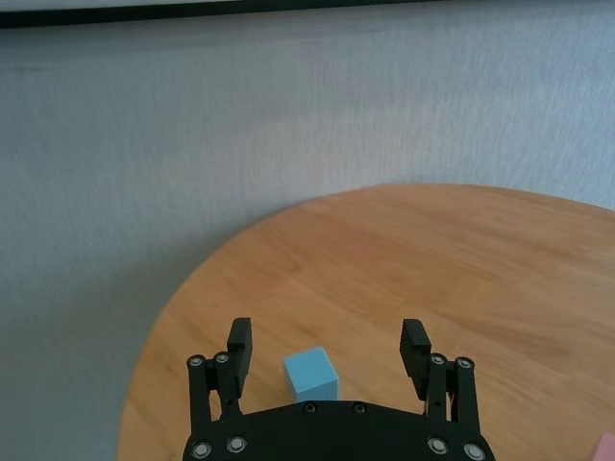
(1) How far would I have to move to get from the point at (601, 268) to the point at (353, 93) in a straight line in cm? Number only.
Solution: 34.0
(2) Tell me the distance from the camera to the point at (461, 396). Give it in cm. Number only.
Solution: 12.5
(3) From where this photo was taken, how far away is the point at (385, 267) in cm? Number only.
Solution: 39.9
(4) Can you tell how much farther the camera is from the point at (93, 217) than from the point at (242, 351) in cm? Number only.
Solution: 30.4
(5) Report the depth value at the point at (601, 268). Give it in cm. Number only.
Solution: 37.6
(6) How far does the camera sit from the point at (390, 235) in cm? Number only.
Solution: 45.1
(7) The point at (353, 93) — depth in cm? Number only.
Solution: 49.0
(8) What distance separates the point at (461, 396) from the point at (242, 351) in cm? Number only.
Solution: 8.4
